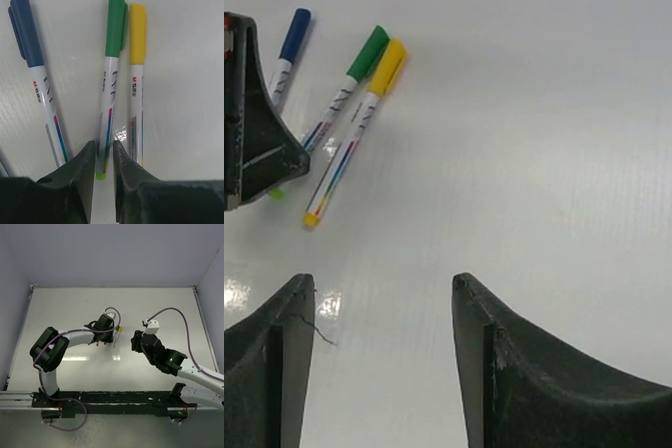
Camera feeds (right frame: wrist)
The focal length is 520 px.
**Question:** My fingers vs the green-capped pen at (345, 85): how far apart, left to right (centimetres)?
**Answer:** The horizontal offset in the image from the tool tip to the green-capped pen at (345, 85) is 2.7 cm left.

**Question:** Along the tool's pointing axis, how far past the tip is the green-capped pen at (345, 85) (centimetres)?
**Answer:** The gripper's remaining advance to be level with the green-capped pen at (345, 85) is 22.5 cm.

